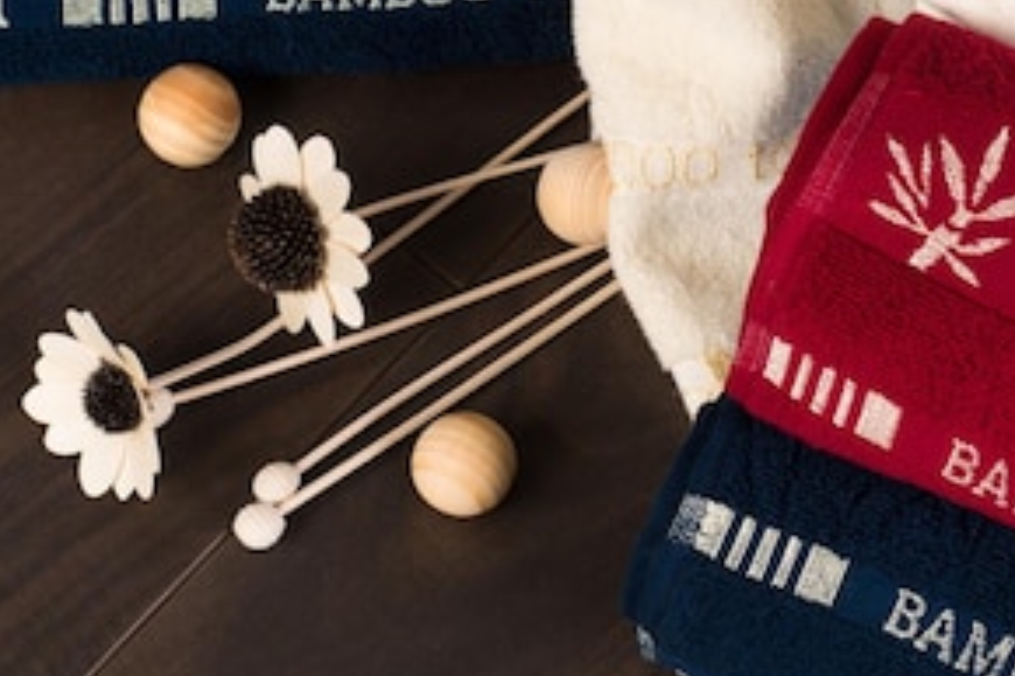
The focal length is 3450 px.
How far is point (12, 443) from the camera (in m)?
1.13
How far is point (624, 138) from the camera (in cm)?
108.3
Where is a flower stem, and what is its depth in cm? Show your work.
Location: (386, 327)
Edge pixels: (176, 401), (600, 246)
Span in the image = √((600 − 176)² + (401 − 246)²) = 451 px
Actual span ≈ 14.7 cm
Distance from the camera = focal length × actual span / span in the image = 3450 × 14.7 / 451 = 112.5 cm
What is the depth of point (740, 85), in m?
1.07
